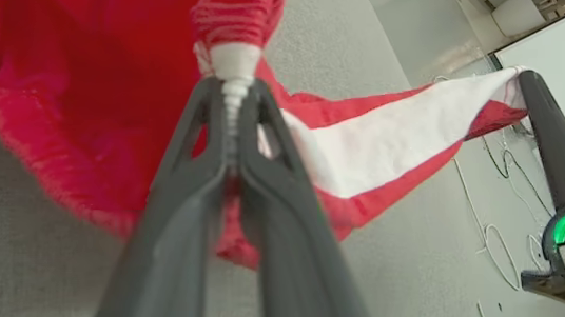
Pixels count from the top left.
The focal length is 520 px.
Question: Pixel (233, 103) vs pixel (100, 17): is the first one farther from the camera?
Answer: nope

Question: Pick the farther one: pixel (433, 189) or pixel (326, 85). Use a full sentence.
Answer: Comparing pixel (433, 189) with pixel (326, 85), the object at greater depth is pixel (433, 189).

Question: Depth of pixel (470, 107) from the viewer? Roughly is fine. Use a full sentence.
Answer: From where the picture was taken, pixel (470, 107) is about 11 inches away.

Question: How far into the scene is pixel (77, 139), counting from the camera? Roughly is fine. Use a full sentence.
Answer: The camera is separated from pixel (77, 139) by 7 inches.

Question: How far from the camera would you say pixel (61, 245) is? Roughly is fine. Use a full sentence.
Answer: Looking through the camera, pixel (61, 245) is about 8 inches away.

